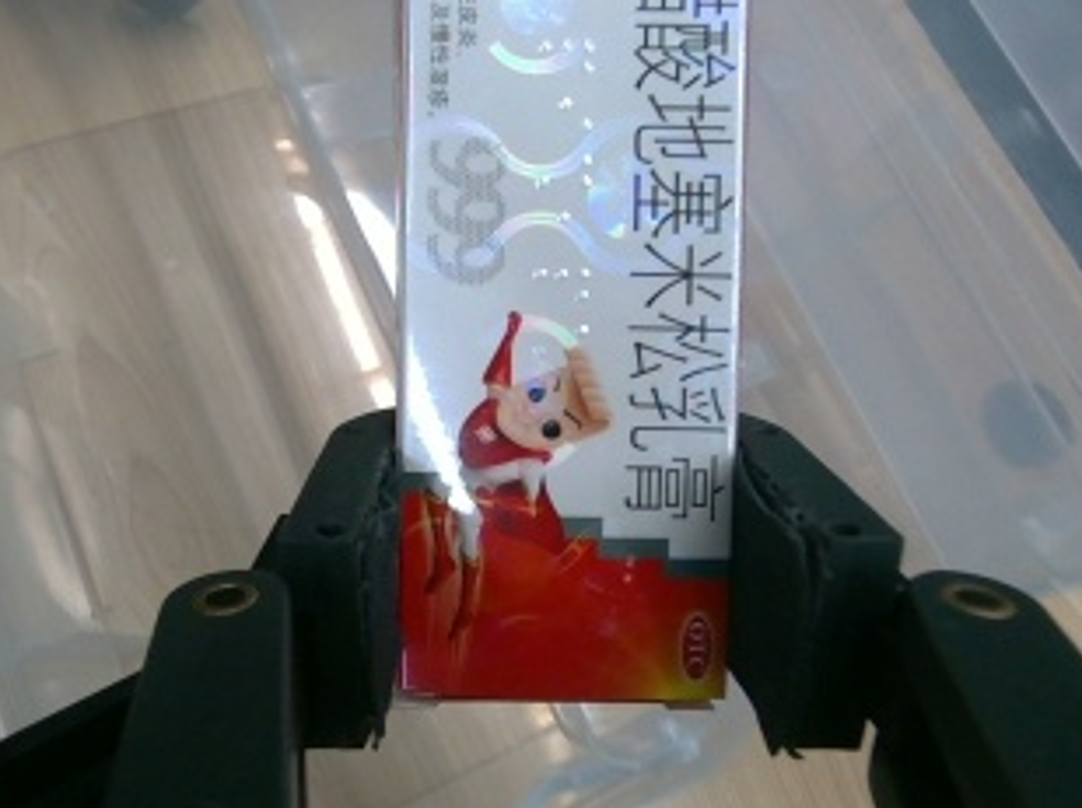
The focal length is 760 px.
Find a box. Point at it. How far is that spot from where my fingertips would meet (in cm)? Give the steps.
Where the fingertips would meet: at (545, 463), depth ≈ 11.2 cm
Box: at (572, 99), depth ≈ 8.3 cm
Forward = object depth − fingertip depth = 8.3 − 11.2 = -2.9 cm
Right of the fingertips ≈ 0.1 cm
Down from the fingertips ≈ -4.2 cm
Distance = √(forward² + right² + down²) = √((-2.9)² + 0.1² + (-4.2)²) = 5.1 cm
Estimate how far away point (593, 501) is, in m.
0.084
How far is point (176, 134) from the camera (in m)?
0.333
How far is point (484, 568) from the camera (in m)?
0.085
